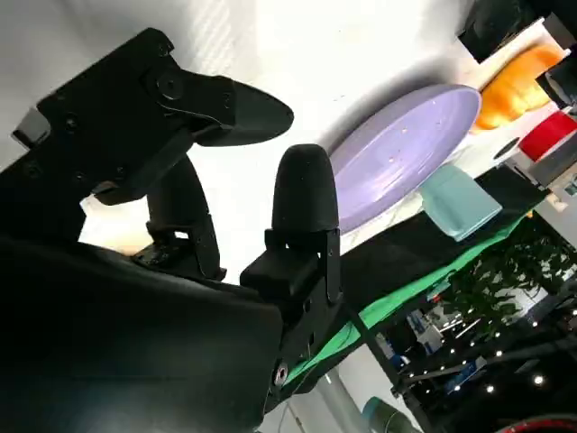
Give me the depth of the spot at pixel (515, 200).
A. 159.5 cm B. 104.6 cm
B.
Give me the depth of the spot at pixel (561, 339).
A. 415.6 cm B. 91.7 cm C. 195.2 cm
A.
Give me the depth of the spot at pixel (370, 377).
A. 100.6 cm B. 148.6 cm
B.
